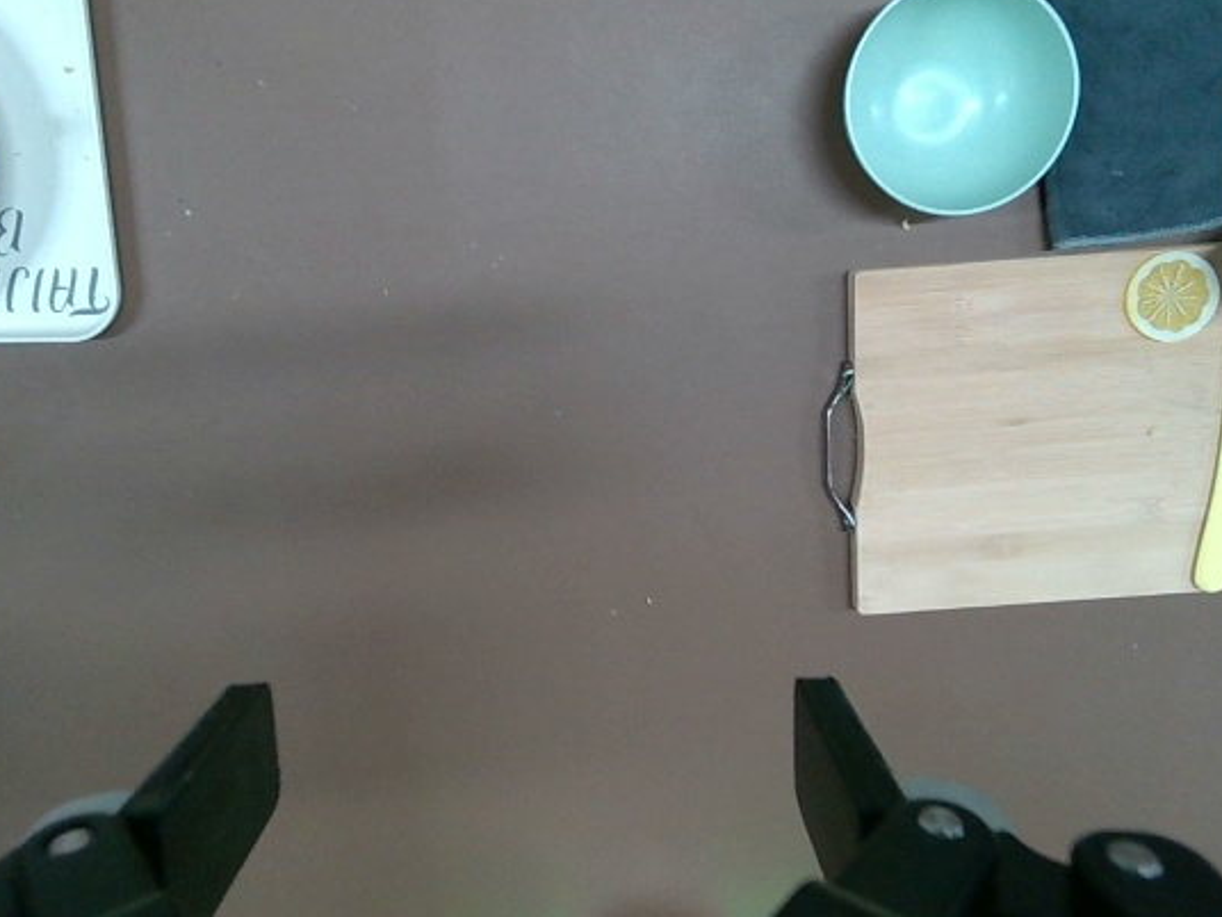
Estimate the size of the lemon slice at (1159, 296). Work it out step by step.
Actual size ≈ 5.8 cm
Edge pixels: (1127, 296), (1218, 296)
Size in the image = 1218 - 1127 = 91 px
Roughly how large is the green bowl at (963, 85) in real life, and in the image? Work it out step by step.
Actual size ≈ 13.2 cm
Edge pixels: (881, 11), (1042, 173)
Size in the image = √((1042 - 881)² + (173 - 11)²) = 228 px
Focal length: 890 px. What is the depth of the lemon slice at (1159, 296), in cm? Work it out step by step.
Distance from the camera = focal length × actual size / size in the image = 890 × 5.8 / 91 = 56.7 cm
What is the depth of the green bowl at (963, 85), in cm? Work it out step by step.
Distance from the camera = focal length × actual size / size in the image = 890 × 13.2 / 228 = 51.5 cm
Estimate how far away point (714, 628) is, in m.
0.617
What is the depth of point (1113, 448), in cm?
57.8
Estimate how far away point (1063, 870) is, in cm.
10.1
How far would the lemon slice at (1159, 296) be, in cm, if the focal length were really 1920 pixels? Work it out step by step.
Distance from the camera = focal length × actual size / size in the image = 1920 × 5.8 / 91 = 122.4 cm
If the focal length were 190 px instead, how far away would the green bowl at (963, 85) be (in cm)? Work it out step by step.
Distance from the camera = focal length × actual size / size in the image = 190 × 13.2 / 228 = 11.0 cm
